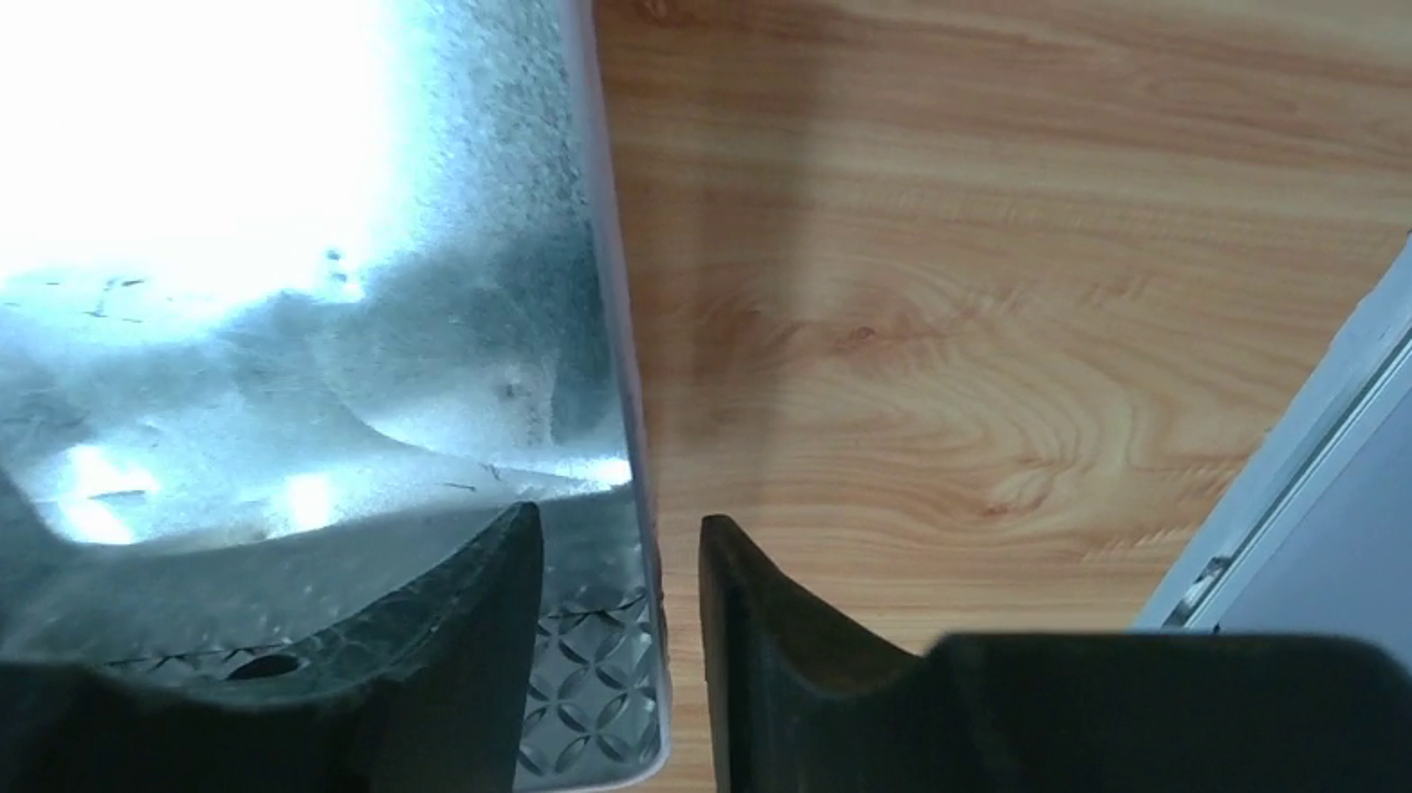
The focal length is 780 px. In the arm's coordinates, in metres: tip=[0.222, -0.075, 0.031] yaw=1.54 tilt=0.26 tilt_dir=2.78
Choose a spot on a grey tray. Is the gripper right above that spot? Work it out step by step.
Grey tray: pixel (260, 307)
Spot straight below the gripper: (613, 465)
Error right in the image ≈ -0.061 m
Error up in the image ≈ 0.041 m
Image right, in the arm's axes = (cos(yaw), sin(yaw)) = (cos(1.54), sin(1.54)) = (0.031, 1.000)
Image up, in the arm's axes = (-sin(yaw), cos(yaw)) = (-1.000, 0.031)
Move = error right × image right + error up × image up = -0.061 × (0.031, 1.000) + 0.041 × (-1.000, 0.031) = (-0.043, -0.060) m
Target = tip + move = (0.222, -0.075) + (-0.043, -0.060) = (0.179, -0.135) m
Distance to move = √((-0.043)² + (-0.060)²) = 0.074 m
Lined up (within 0.02 m)? 0.074 ≥ 0.02, so no
